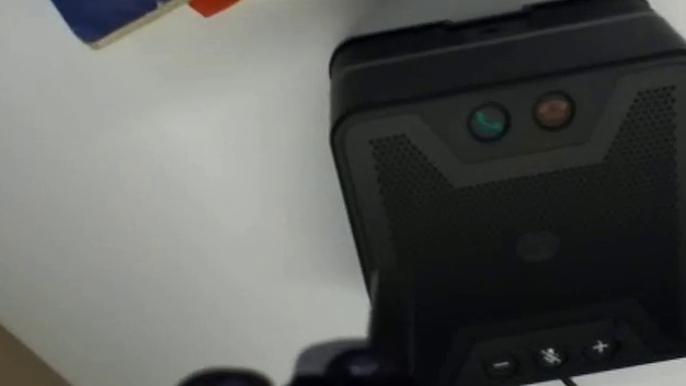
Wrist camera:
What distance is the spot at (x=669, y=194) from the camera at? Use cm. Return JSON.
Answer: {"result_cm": 24.7}
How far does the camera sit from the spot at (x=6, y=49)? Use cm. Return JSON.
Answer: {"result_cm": 30.6}
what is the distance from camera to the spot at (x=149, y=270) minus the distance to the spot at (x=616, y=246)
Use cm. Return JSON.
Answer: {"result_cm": 9.3}
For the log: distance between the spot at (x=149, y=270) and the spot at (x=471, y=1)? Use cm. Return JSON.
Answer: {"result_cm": 17.3}
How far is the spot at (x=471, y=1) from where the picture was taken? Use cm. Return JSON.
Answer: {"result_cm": 29.6}
